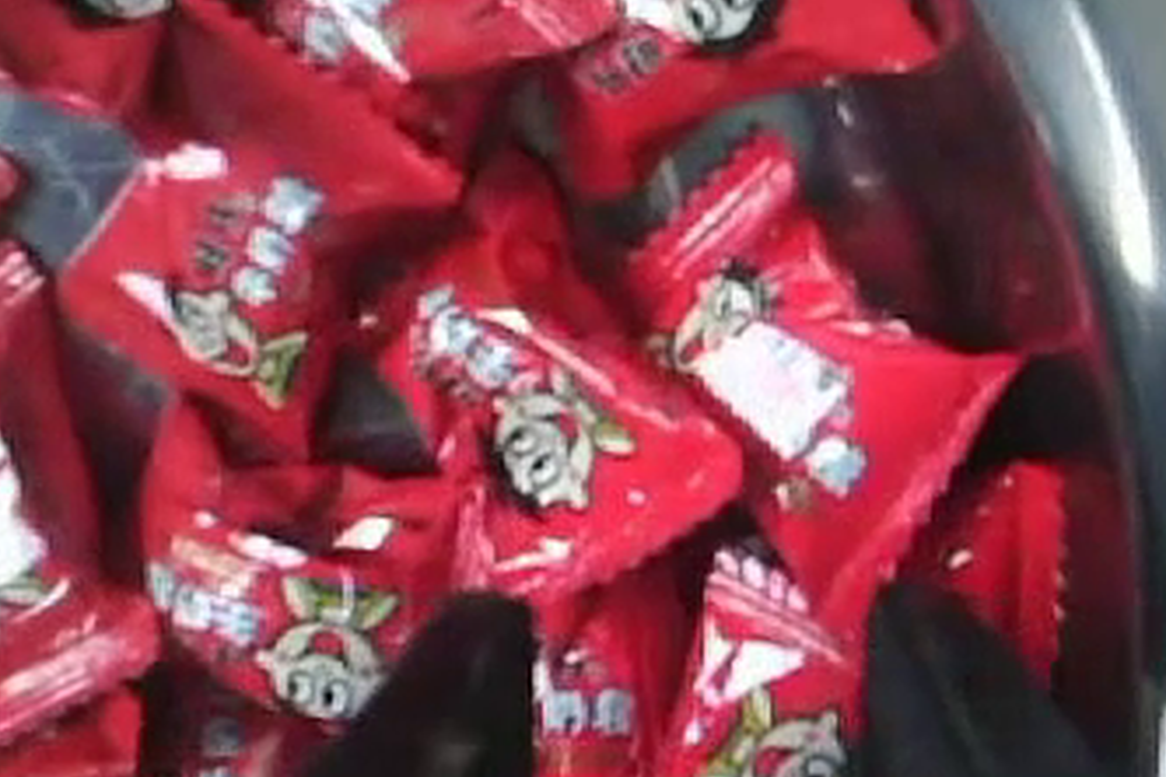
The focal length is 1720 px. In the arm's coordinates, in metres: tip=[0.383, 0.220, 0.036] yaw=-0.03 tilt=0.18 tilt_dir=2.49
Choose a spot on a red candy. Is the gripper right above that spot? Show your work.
Red candy: at (859, 411)
Spot straight below the gripper: (750, 535)
Gap right in the picture: about 0.009 m
Gap up in the picture: about 0.011 m
Picture right, in the arm's axes = (cos(yaw), sin(yaw)) = (cos(-0.03), sin(-0.03)) = (1.000, -0.030)
Picture up, in the arm's axes = (-sin(yaw), cos(yaw)) = (0.030, 1.000)
Move = gap right * picture right + gap up * picture up = 0.009 * (1.000, -0.030) + 0.011 * (0.030, 1.000) = (0.009, 0.011) m
Target = tip + move = (0.383, 0.220) + (0.009, 0.011) = (0.392, 0.231) m
Distance to move = sqrt(0.009^2 + 0.011^2) = 0.014 m
Lined up (within 0.02 m)? 0.014 < 0.02, so yes
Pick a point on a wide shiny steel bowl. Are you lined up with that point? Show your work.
Wide shiny steel bowl: at (989, 187)
Spot straight below the gripper: (750, 535)
Gap right in the picture: about 0.018 m
Gap up in the picture: about 0.032 m
Picture right, in the arm's axes = (cos(yaw), sin(yaw)) = (cos(-0.03), sin(-0.03)) = (1.000, -0.030)
Picture up, in the arm's axes = (-sin(yaw), cos(yaw)) = (0.030, 1.000)
Move = gap right * picture right + gap up * picture up = 0.018 * (1.000, -0.030) + 0.032 * (0.030, 1.000) = (0.019, 0.031) m
Target = tip + move = (0.383, 0.220) + (0.019, 0.031) = (0.402, 0.251) m
Distance to move = sqrt(0.019^2 + 0.031^2) = 0.036 m
Lined up (within 0.02 m)? 0.036 >= 0.02, so no
